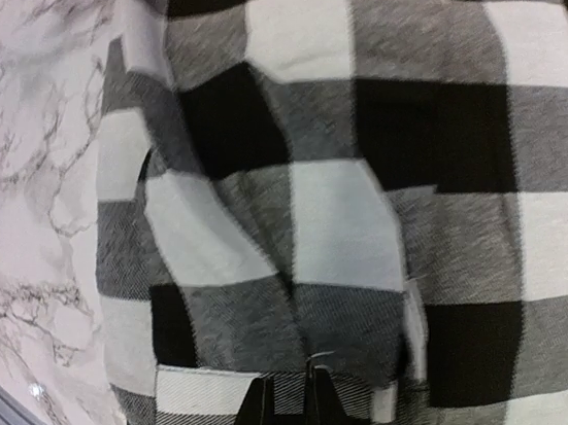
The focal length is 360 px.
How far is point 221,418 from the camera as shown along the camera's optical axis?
10.7 centimetres

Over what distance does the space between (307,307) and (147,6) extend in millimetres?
136

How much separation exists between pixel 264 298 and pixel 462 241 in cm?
7.0

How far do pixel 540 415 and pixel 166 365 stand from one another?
149 mm

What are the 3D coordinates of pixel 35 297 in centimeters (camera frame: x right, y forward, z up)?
(-15.8, 18.3, -5.5)

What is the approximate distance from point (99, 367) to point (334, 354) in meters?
0.14

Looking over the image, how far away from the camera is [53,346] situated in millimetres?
179

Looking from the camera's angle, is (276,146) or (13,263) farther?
(13,263)

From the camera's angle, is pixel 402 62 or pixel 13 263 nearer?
pixel 402 62

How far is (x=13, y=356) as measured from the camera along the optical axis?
195 millimetres

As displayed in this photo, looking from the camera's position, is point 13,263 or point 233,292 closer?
point 233,292

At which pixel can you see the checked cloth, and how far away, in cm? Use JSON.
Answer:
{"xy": [345, 234], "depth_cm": 11.1}

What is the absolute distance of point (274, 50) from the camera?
0.12m

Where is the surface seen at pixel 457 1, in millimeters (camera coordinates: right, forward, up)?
(66, 107, 79)

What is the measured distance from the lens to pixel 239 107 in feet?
0.40

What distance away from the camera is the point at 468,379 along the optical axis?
108 mm

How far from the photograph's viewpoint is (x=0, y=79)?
0.20 meters

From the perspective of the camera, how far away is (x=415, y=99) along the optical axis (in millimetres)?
109
